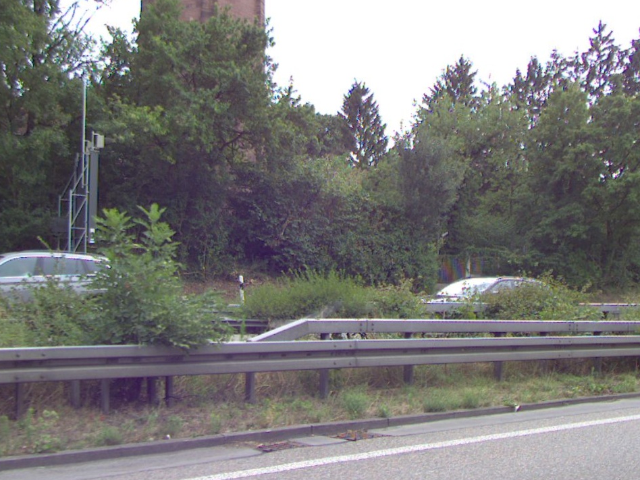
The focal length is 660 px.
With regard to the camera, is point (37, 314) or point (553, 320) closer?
point (37, 314)

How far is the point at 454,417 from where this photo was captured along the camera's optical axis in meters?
7.50

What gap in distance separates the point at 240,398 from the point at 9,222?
631 inches

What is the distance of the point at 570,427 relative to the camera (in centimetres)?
723

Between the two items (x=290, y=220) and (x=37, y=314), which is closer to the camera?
(x=37, y=314)

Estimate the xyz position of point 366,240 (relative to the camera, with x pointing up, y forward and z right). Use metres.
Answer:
(-0.04, 29.69, 2.00)

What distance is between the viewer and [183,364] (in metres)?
6.56

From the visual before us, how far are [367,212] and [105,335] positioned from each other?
87.9ft

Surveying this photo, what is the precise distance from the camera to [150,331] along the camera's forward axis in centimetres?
637

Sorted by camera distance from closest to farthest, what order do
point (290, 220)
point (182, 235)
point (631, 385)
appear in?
point (631, 385)
point (182, 235)
point (290, 220)

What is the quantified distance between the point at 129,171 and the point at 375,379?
2031cm

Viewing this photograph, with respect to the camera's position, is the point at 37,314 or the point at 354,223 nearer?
the point at 37,314

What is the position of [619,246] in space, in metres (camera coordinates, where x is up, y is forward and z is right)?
(-0.42, 41.34, 17.88)

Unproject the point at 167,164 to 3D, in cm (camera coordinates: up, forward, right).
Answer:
(266, 2433, -565)

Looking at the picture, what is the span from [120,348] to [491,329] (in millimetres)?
5462

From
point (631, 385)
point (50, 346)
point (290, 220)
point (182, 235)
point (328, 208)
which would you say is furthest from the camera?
point (328, 208)

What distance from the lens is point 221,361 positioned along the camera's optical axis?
6748 mm

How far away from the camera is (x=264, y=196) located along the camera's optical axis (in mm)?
27959

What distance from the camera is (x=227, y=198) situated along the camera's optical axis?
2812 cm

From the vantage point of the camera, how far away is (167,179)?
993 inches

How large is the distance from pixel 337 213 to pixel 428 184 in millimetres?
4572

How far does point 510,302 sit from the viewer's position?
11.4 m

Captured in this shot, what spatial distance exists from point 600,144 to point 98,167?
95.6 feet
